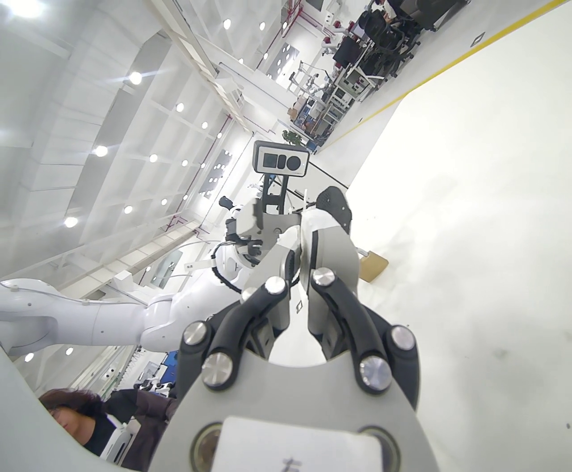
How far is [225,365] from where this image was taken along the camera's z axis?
0.210 ft

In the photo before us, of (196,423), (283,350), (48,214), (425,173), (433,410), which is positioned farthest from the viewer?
(48,214)

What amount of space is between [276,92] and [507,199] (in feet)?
22.915

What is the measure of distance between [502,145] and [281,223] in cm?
26.9

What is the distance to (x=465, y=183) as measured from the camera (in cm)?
24.8

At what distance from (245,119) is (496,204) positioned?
288.03 inches

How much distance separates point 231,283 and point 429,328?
295mm

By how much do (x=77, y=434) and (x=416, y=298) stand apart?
1161 mm

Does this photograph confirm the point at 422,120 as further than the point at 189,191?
No

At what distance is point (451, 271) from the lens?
8.17 inches

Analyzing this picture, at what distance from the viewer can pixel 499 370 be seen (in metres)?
0.132

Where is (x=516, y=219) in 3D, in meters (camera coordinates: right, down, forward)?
(0.203, -0.007, 0.172)

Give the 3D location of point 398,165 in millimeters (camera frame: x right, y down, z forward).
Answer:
(235, -128, 429)

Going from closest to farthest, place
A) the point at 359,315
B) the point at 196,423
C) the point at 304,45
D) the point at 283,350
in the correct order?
1. the point at 196,423
2. the point at 359,315
3. the point at 283,350
4. the point at 304,45

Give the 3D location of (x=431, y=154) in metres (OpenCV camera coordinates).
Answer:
(0.243, -0.120, 0.339)

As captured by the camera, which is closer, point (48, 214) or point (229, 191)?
point (48, 214)

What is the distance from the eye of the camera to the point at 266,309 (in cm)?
8.5

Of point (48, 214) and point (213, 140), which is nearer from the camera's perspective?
point (48, 214)

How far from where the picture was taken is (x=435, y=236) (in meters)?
0.250

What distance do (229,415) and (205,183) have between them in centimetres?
740.0

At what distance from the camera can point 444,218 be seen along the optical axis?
253 millimetres

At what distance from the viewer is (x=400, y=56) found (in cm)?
398.9

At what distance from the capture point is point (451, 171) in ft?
0.918
